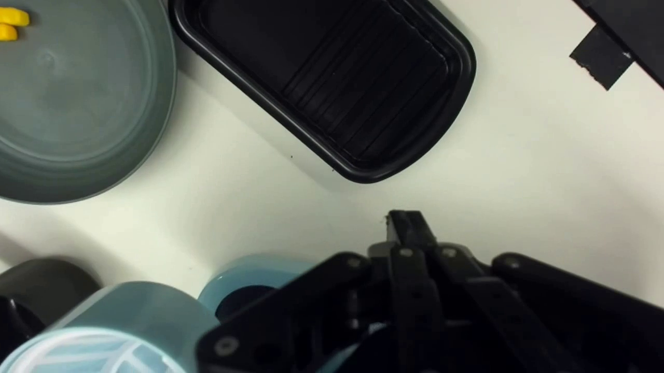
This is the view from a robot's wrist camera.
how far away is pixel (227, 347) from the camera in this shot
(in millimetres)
It's 86 mm away.
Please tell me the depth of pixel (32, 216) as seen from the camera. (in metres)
Maybe 0.370 m.
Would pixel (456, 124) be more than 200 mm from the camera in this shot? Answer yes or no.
yes
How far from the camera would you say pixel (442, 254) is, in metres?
Pixel (442, 254) sits about 0.127 m away.
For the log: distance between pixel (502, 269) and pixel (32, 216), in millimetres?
Around 427 mm, point to point.
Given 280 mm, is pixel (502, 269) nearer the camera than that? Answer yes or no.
yes
